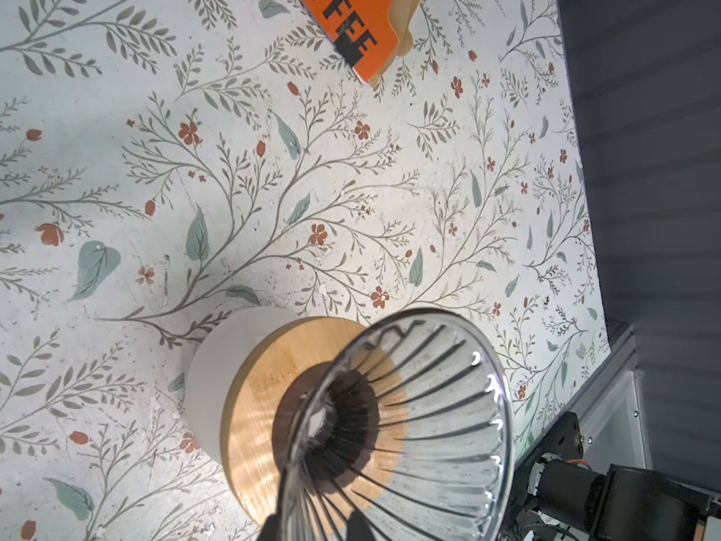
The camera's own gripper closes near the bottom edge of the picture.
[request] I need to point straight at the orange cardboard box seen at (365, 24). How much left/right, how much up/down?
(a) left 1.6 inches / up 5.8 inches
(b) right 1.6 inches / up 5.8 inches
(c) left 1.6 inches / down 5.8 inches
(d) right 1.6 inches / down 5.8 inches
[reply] b
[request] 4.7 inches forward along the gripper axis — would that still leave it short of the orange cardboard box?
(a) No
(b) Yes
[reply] b
